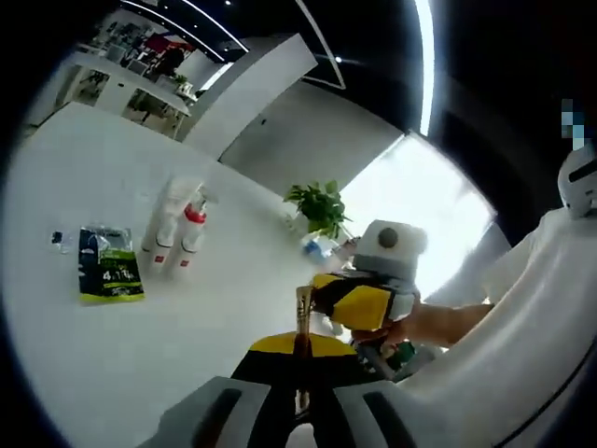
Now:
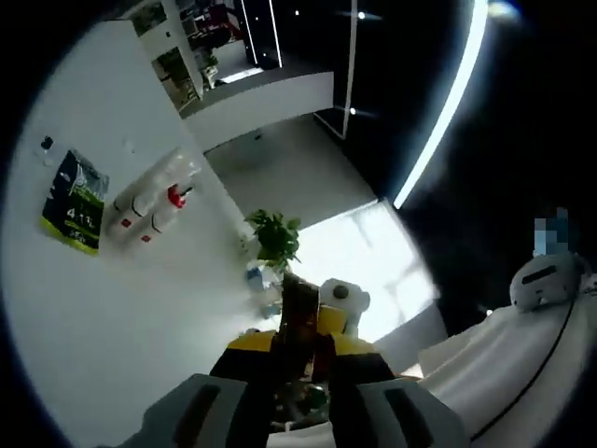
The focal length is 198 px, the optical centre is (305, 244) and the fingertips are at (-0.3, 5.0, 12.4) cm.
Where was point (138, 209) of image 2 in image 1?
[163, 242]
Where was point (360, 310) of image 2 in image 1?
[415, 254]
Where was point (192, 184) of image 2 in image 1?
[204, 196]
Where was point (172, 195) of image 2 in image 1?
[190, 215]
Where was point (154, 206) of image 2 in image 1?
[177, 233]
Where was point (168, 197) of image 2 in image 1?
[187, 218]
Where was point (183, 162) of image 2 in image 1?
[185, 183]
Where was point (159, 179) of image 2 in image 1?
[168, 208]
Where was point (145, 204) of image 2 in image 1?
[168, 235]
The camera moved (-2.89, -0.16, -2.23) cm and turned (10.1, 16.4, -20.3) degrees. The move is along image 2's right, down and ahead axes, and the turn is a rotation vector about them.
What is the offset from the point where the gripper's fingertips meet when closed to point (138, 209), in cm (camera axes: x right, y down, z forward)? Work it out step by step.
In image 1: (163, 242)
Lens distortion: too large to triangulate
Estimated depth ≈ 19.7 cm
Right of the camera ≈ -23.0 cm
Down from the camera ≈ -4.8 cm
From the fingertips = (right, down, depth) - fingertips = (-23.0, -4.8, 19.7) - (-0.3, 5.0, 12.4) = (-22.7, -9.8, 7.3) cm
If I closed now, would that point be between the fingertips? no
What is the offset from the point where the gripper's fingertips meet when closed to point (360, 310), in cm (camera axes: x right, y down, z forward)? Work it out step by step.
In image 1: (415, 254)
Lens distortion: too large to triangulate
Estimated depth ≈ 26.7 cm
Right of the camera ≈ 8.0 cm
Down from the camera ≈ 9.5 cm
From the fingertips = (right, down, depth) - fingertips = (8.0, 9.5, 26.7) - (-0.3, 5.0, 12.4) = (8.3, 4.5, 14.3) cm
If I closed now, would that point be between the fingertips? no
